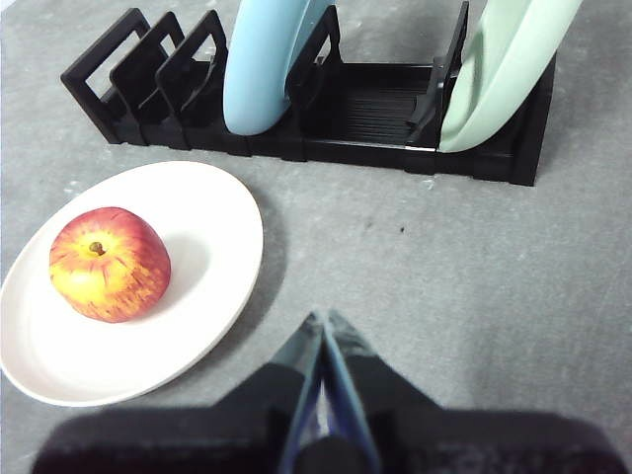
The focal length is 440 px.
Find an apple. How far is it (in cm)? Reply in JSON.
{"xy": [109, 264], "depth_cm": 26.9}
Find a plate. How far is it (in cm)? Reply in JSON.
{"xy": [202, 222], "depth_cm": 35.5}
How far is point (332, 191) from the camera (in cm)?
35.4
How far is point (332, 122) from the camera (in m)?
0.394
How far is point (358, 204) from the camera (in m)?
0.339
